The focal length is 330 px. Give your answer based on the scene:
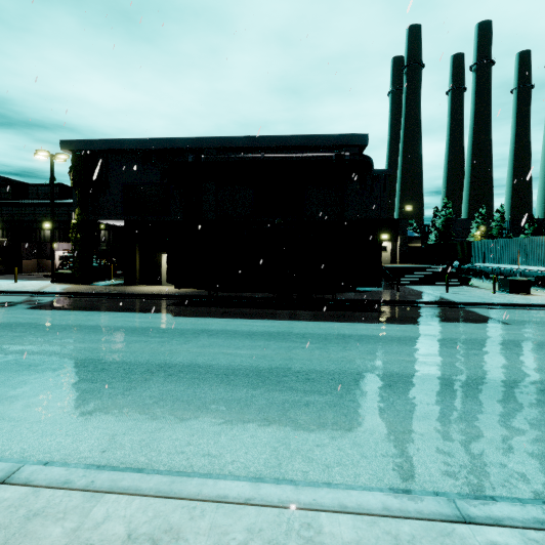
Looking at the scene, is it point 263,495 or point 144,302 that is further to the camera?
point 144,302

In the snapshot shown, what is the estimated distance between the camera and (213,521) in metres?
3.30

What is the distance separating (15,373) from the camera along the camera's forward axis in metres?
7.64

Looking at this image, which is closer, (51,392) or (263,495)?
(263,495)

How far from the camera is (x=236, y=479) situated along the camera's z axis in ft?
13.7

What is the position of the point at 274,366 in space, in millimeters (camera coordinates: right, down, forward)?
(24, 2408, 8496)

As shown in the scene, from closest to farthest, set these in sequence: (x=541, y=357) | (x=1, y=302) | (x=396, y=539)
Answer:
(x=396, y=539), (x=541, y=357), (x=1, y=302)

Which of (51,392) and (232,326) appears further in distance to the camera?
(232,326)

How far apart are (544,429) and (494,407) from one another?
0.84 meters

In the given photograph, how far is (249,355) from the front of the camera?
927 centimetres

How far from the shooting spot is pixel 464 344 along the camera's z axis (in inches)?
428

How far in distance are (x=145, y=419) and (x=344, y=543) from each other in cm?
387

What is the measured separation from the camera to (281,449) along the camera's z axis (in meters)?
4.98

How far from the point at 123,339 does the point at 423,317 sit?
1275cm

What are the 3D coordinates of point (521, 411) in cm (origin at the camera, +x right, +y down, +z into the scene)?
(467, 260, 637)

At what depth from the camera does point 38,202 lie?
112 ft

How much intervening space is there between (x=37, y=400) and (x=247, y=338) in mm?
6047

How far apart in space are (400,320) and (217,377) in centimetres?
977

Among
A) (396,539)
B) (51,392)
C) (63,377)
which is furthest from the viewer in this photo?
(63,377)

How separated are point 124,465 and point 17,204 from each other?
133 feet

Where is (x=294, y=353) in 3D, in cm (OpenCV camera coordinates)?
(62, 235, 954)

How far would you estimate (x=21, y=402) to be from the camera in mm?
6238

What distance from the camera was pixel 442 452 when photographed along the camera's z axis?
197 inches
